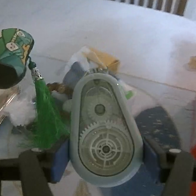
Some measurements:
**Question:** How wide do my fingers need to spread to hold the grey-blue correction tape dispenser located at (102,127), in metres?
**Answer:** I'd put it at 0.042 metres.

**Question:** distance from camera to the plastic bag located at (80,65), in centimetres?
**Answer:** Somewhere near 32.8 centimetres.

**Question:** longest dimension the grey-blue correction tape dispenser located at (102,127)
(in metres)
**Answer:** It measures roughly 0.071 metres.

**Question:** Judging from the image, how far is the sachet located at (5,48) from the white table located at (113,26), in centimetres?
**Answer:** approx 38.7 centimetres

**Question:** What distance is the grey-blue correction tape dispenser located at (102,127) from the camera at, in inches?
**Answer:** 5.3 inches or so.

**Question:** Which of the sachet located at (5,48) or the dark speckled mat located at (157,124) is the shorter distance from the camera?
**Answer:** The closer one is the sachet.

